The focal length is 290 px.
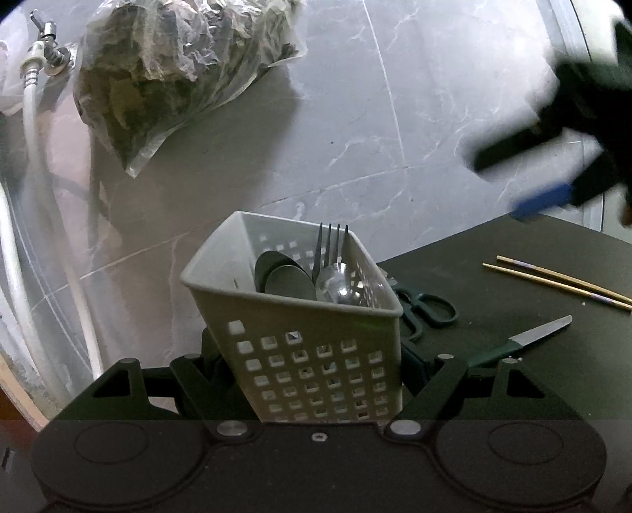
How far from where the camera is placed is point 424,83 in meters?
0.40

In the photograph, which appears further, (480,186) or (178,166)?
(480,186)

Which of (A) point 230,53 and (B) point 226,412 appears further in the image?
(A) point 230,53

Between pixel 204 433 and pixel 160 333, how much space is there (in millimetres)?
416

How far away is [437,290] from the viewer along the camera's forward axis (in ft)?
1.18

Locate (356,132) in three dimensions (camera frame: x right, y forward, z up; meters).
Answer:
(0.056, 0.395, 0.199)

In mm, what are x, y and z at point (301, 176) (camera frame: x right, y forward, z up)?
(-23, 394, 128)

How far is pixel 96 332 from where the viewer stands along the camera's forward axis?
0.36 meters

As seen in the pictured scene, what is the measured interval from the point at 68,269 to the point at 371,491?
1.370 ft

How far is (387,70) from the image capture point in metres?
0.37

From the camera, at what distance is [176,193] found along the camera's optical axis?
13.68 inches

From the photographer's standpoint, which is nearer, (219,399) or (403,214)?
(219,399)

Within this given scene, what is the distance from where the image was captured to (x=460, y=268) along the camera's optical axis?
0.39m

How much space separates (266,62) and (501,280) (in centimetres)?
39.5

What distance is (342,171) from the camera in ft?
1.34

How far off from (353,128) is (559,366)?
394 mm

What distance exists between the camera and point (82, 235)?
316mm

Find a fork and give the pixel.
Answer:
(328, 248)

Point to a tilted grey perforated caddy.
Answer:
[316,355]
